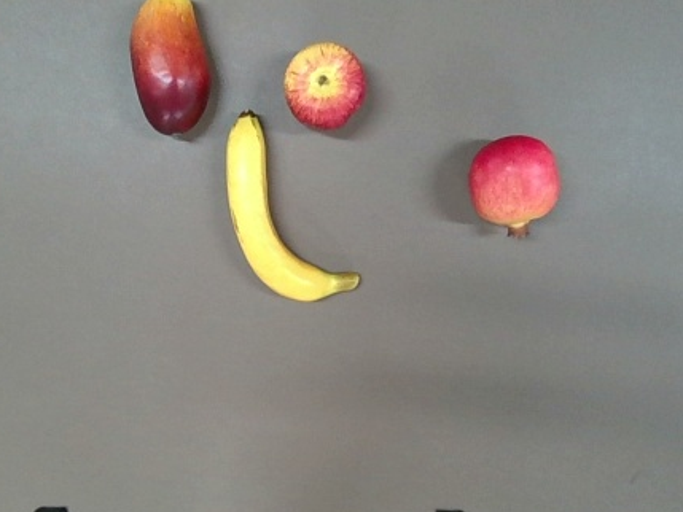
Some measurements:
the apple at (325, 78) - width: 71 millimeters.
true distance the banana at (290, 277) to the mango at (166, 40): 231 millimeters.
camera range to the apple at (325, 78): 509 millimeters.
